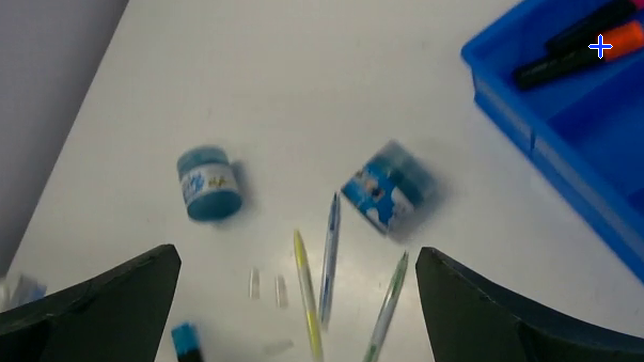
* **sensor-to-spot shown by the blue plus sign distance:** 14.7 inches
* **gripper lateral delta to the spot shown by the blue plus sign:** 10.4 inches right
